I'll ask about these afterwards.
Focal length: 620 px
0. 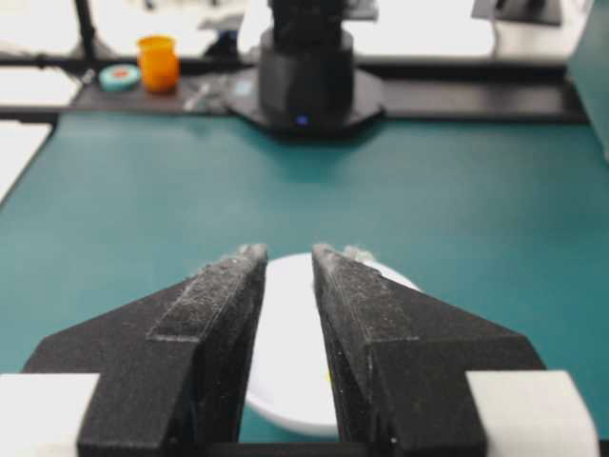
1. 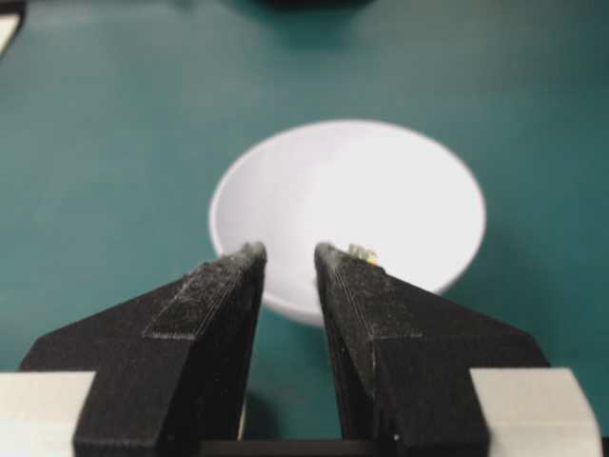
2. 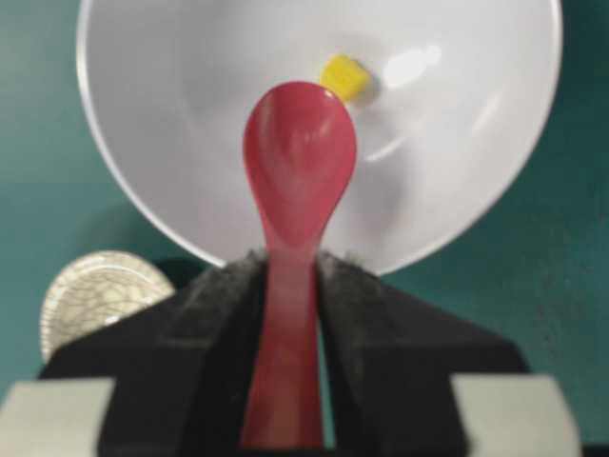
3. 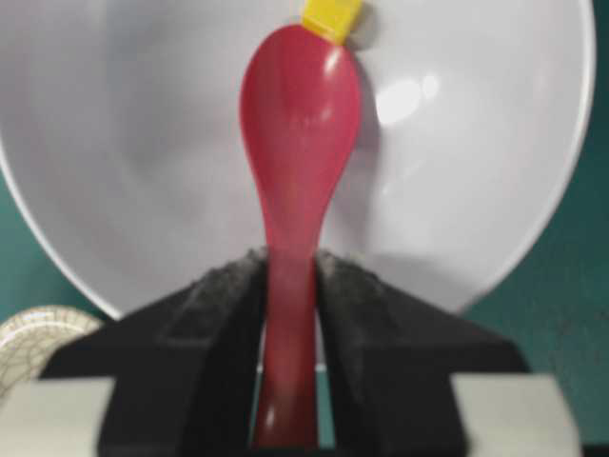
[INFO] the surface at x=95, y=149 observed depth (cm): 18.4
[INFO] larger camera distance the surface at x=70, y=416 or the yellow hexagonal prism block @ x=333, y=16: yellow hexagonal prism block @ x=333, y=16
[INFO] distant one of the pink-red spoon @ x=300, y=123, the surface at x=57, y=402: pink-red spoon @ x=300, y=123
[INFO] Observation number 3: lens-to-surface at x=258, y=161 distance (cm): 18.4
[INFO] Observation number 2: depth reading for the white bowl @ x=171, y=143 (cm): 22.2
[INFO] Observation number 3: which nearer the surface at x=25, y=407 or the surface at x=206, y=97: surface at x=25, y=407
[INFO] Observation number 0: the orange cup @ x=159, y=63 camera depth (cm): 81.7
